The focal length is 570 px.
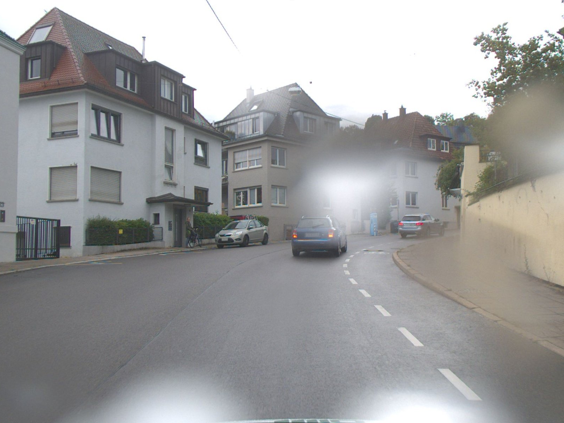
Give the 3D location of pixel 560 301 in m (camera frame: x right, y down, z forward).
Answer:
(4.72, 1.46, 9.61)

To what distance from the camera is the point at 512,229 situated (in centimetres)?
1412

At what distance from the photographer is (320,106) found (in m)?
53.4

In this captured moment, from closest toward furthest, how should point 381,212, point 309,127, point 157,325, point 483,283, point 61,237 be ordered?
point 157,325, point 483,283, point 61,237, point 309,127, point 381,212

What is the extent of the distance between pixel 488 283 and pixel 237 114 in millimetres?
46846

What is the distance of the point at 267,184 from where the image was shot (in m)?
45.4

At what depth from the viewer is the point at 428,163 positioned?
60.4 metres

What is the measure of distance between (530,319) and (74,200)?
24239 mm

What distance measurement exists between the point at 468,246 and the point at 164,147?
2001 centimetres

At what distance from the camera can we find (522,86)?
49.3 feet

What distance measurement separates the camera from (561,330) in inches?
291

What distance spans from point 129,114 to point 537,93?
22.5 meters

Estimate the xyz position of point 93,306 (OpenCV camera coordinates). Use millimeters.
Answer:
(-3184, 1530, 9693)

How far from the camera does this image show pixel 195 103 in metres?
38.6

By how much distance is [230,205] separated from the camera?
48.6 meters

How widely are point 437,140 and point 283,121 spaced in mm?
21466

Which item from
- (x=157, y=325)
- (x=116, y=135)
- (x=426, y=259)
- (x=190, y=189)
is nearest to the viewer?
(x=157, y=325)

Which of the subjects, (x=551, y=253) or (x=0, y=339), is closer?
(x=0, y=339)

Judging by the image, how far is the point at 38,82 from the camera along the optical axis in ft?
97.9

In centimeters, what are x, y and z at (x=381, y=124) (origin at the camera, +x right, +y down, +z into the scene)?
(1199, -1004, 6852)

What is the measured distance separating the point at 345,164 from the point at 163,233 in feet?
79.5

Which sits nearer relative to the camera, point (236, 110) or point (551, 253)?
point (551, 253)

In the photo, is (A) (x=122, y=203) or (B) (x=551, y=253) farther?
(A) (x=122, y=203)
